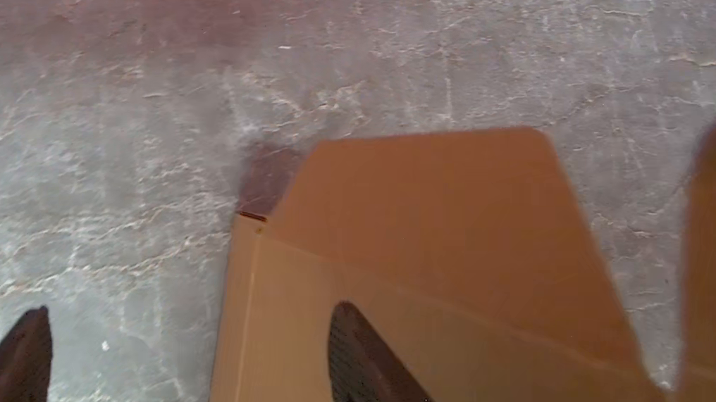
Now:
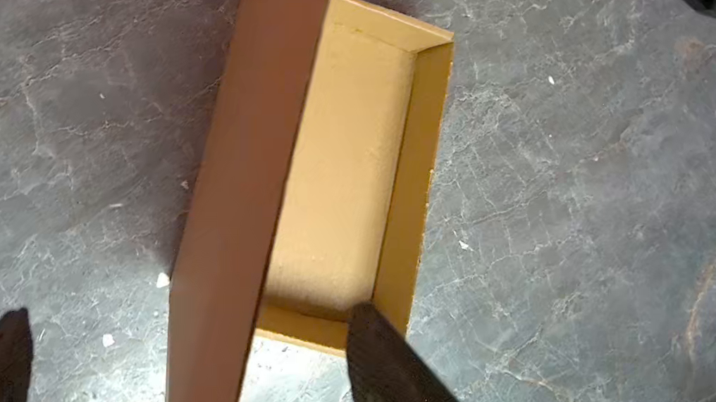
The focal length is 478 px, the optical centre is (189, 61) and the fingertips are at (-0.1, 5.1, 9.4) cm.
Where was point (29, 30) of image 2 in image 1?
[35, 208]
